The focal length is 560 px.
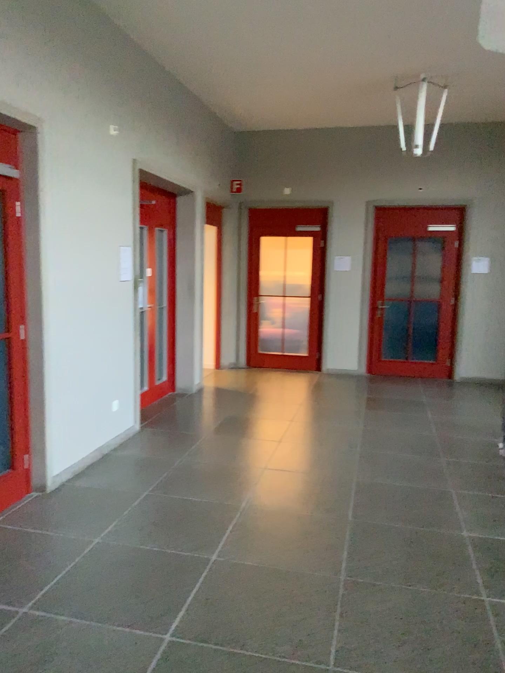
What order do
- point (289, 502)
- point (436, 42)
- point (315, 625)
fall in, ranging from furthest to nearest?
point (436, 42) → point (289, 502) → point (315, 625)

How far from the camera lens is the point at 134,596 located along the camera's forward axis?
263cm

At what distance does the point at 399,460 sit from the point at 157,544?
2262 millimetres

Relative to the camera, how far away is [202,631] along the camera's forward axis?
7.94 feet

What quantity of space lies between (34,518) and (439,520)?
2.51 metres

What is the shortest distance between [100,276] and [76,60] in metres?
1.59

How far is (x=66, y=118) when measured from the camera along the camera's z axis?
153 inches

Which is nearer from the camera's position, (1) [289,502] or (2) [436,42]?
(1) [289,502]

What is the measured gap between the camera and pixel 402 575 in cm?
289

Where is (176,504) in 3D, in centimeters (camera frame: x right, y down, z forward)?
(-49, 115, 364)

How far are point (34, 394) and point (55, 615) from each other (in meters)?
1.58

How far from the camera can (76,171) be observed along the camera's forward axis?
4.07m

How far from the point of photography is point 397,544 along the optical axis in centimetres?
321

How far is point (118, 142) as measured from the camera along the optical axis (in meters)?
4.69

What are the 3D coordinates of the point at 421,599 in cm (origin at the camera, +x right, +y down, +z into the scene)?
(82, 130, 269)

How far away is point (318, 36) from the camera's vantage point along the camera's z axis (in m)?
4.62

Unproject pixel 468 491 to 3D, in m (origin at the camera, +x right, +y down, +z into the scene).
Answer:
(1.54, 1.16, 3.97)

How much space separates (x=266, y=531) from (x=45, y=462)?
5.23ft

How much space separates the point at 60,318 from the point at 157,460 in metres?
1.37

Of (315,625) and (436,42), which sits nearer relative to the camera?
(315,625)

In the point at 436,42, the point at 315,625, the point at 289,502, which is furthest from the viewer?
the point at 436,42

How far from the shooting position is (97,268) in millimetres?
4500
